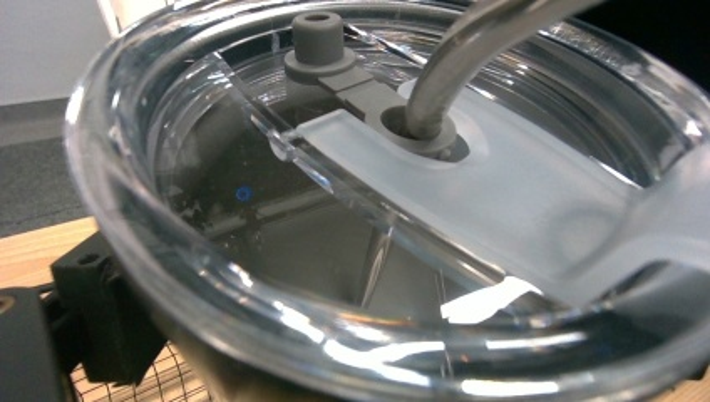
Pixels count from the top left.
<question>What's the depth of point (41,82) in this frame, in inches? Return JSON.</question>
<answer>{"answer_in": 48.7}</answer>
<question>Point (51,118) is how far from the camera, in inches? Return JSON.</question>
<answer>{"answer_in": 50.9}</answer>
<question>Less than 90 inches from the camera: is that where point (41,71) is? Return JSON.</question>
<answer>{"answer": true}</answer>
<question>Is point (61,22) nearer than 30 inches to the camera or not? Return JSON.</question>
<answer>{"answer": false}</answer>
